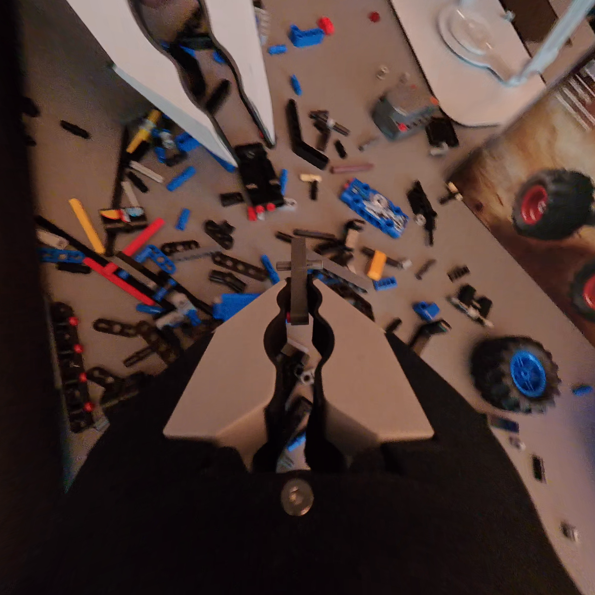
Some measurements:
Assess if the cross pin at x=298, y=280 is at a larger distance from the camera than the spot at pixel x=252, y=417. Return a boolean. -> true
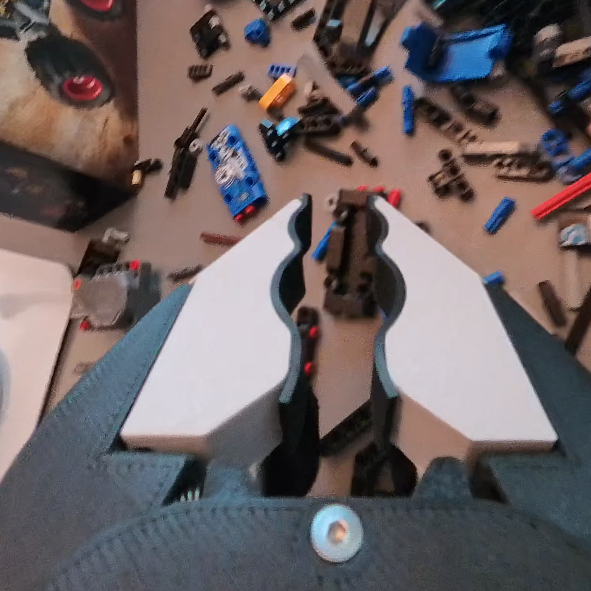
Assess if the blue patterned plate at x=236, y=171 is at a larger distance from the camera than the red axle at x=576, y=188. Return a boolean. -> true
